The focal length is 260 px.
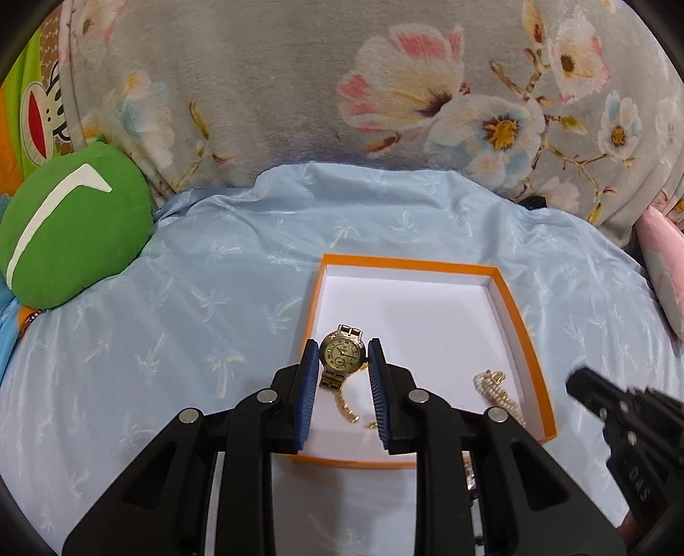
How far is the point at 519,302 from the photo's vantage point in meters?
0.263

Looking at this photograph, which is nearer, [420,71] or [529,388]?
[529,388]

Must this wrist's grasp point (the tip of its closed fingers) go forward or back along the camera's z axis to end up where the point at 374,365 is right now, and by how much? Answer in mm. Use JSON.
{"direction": "back", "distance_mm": 31}

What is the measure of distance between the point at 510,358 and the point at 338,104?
0.381m

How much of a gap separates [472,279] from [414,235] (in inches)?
3.78

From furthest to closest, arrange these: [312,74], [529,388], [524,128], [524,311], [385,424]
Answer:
[524,128]
[312,74]
[524,311]
[529,388]
[385,424]

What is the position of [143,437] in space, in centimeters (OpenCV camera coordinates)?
(-16.7, 13.4, 14.2)

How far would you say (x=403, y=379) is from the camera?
0.287 feet

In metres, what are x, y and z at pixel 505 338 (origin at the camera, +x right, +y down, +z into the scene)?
(0.170, 0.063, 0.232)

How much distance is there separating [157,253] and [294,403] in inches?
13.65

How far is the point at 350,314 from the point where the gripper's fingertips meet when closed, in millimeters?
128

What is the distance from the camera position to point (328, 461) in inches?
5.84

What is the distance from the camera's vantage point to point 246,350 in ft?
0.732

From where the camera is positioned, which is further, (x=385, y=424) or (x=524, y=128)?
(x=524, y=128)

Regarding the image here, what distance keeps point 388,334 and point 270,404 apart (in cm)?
18.3

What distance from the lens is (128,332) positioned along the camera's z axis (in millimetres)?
219

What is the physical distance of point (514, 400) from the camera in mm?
182

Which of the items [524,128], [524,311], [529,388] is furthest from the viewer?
[524,128]

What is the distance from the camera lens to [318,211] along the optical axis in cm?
37.4

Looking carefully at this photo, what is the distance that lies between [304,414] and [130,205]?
1.481 feet

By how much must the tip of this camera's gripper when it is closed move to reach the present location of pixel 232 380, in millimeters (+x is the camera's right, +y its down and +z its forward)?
(-93, 53, 69)

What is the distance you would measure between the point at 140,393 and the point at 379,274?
0.924 ft

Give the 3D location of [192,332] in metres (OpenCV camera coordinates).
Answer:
(-0.150, 0.054, 0.230)

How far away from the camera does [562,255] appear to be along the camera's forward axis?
31.6cm

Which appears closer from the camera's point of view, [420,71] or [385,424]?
[385,424]

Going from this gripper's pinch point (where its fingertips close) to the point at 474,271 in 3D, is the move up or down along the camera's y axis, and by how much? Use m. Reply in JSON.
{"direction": "up", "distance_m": 0.043}

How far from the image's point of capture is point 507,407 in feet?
0.548
